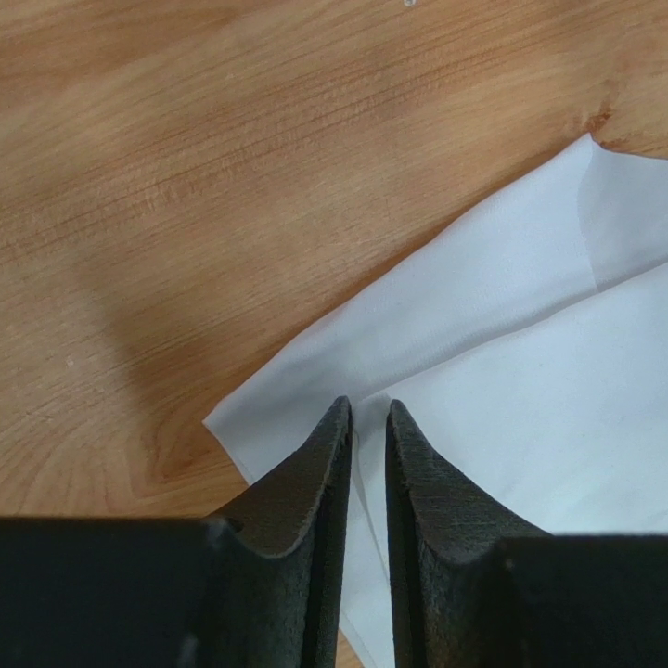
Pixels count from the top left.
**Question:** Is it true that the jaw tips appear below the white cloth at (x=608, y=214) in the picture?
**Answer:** yes

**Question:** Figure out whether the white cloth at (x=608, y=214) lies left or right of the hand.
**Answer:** right

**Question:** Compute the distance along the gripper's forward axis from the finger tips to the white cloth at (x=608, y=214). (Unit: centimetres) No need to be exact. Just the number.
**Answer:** 5

